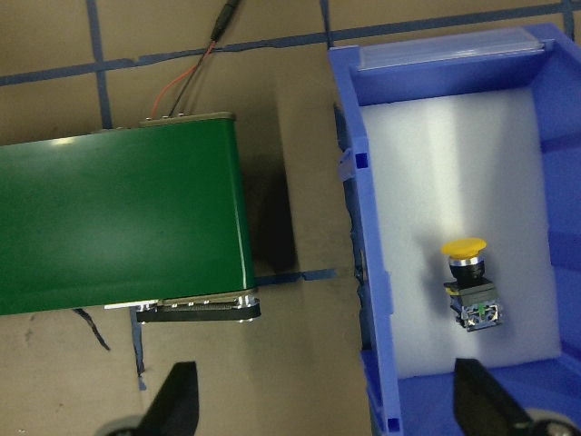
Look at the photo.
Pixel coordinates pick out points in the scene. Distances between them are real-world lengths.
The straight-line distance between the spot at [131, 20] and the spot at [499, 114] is 14.8 in.
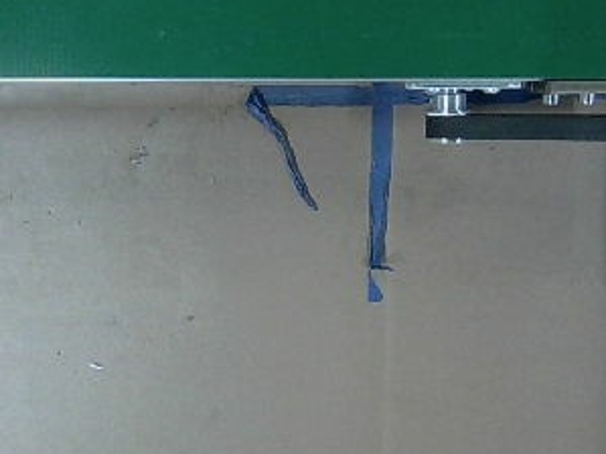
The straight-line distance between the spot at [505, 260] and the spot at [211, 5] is 7.7 in.
